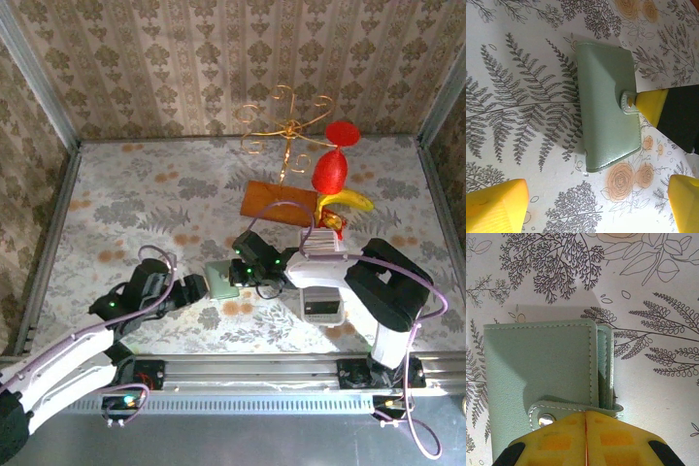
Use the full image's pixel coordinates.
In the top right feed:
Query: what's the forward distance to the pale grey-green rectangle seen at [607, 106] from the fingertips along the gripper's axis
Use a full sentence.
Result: Ignoring sideways offset, the pale grey-green rectangle seen at [607, 106] is ahead of the fingertips along the tool axis by 7.6 centimetres.
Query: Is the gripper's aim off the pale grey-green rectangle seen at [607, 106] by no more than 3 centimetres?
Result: Yes.
